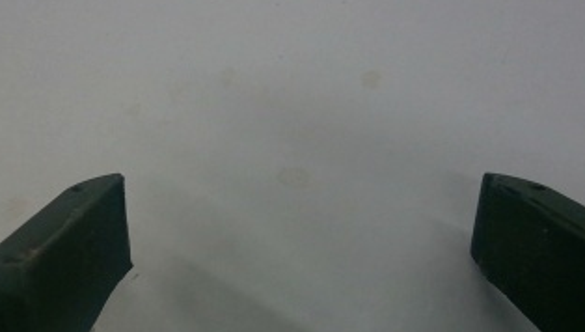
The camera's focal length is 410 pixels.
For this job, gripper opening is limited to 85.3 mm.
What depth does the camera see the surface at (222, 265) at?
Around 10.8cm.
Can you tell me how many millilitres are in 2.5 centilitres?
There are 25 millilitres in 2.5 centilitres.
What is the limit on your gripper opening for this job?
My gripper opening is limited to 85.3 mm.
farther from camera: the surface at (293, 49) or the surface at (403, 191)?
It's the surface at (293, 49).
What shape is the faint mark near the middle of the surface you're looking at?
It is roughly oval.
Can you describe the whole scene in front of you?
I see a plain, pale grey surface with a few faint brownish marks and some soft shadows. My two dark gripper fingers come in from the left and right edges, and there is no clear object between them.
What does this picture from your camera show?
It shows my two dark gripper fingers held apart over a mostly bare, light-coloured surface.
